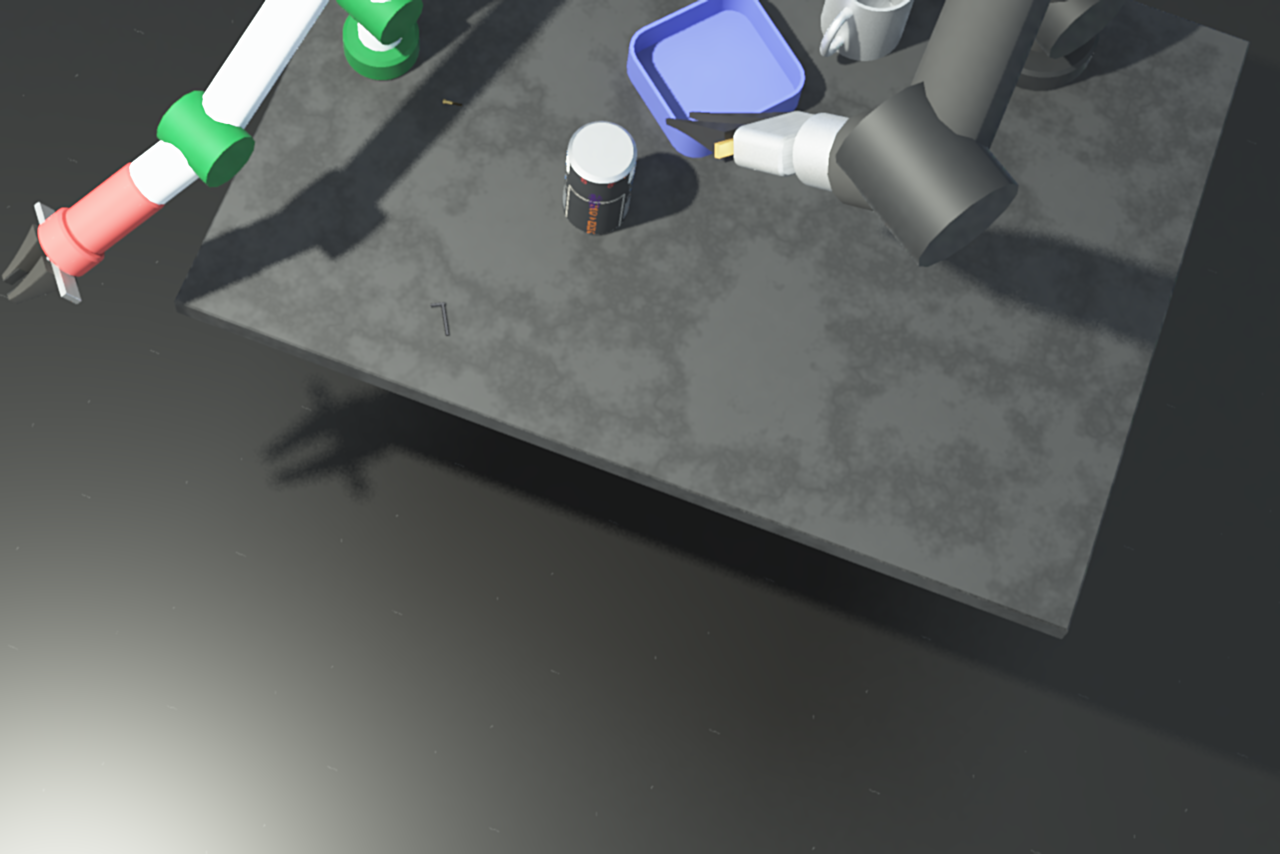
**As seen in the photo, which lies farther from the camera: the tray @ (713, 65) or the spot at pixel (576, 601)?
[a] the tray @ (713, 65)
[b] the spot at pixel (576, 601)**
[b] the spot at pixel (576, 601)

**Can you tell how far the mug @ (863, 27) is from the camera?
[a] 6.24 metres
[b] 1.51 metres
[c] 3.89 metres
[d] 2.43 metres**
[d] 2.43 metres

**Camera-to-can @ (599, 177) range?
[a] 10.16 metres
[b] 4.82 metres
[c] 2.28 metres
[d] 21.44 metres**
[c] 2.28 metres

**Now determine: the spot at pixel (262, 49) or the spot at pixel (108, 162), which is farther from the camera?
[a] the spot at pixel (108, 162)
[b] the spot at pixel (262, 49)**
[a] the spot at pixel (108, 162)

